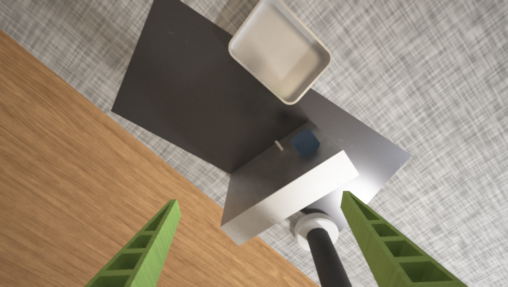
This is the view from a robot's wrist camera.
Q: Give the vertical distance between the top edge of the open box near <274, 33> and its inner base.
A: Approximately 30 mm
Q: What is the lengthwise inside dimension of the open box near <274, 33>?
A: Approximately 129 mm
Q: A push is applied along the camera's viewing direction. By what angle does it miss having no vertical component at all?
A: Approximately 70 degrees
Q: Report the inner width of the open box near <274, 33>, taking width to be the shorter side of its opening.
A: Approximately 94 mm
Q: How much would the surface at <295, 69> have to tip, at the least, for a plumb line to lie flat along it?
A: Approximately 90 degrees
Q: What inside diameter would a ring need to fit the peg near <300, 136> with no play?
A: Approximately 33 mm
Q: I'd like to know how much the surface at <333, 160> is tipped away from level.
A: Approximately 1 degree
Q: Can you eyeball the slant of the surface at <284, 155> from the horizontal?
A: Approximately 90 degrees
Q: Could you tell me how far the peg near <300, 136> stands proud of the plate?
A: Approximately 22 mm
